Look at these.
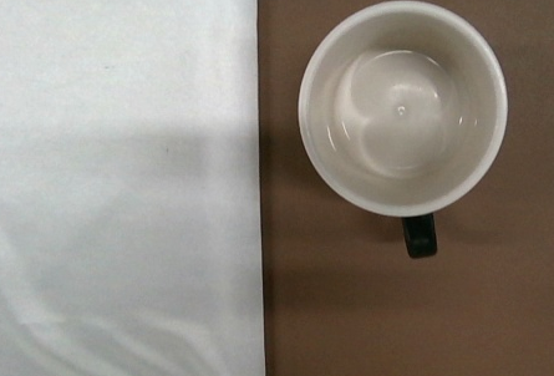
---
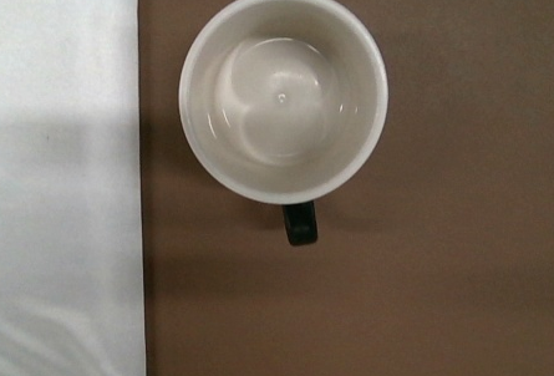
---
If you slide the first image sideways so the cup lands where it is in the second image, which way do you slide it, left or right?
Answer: left
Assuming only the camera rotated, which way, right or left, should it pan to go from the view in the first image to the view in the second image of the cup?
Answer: right
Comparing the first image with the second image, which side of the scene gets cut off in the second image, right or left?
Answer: left
